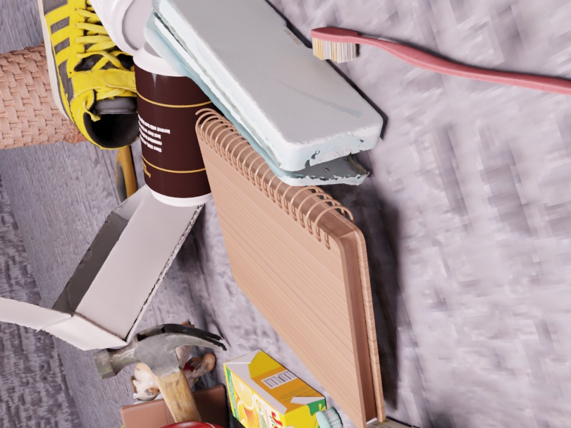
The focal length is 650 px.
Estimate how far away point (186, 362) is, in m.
0.738
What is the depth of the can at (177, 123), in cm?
53.8
